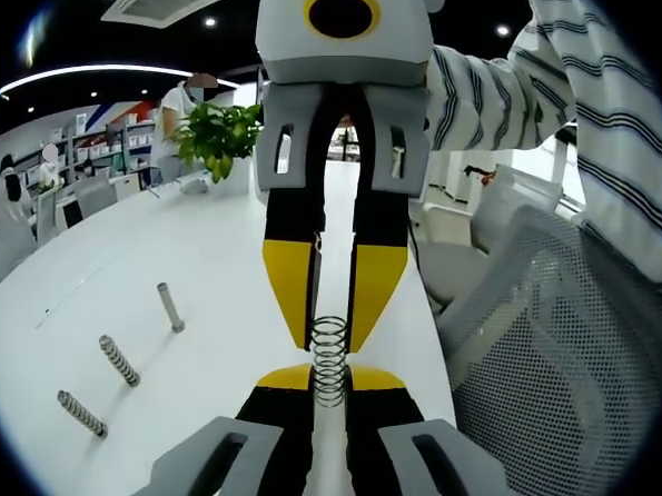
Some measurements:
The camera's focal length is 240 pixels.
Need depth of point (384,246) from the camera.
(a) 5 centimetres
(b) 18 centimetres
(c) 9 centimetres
c
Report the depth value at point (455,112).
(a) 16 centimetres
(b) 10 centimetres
a
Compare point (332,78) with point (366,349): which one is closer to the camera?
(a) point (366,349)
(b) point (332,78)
b
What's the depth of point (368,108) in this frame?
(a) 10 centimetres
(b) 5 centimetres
a
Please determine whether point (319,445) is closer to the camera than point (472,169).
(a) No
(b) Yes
b
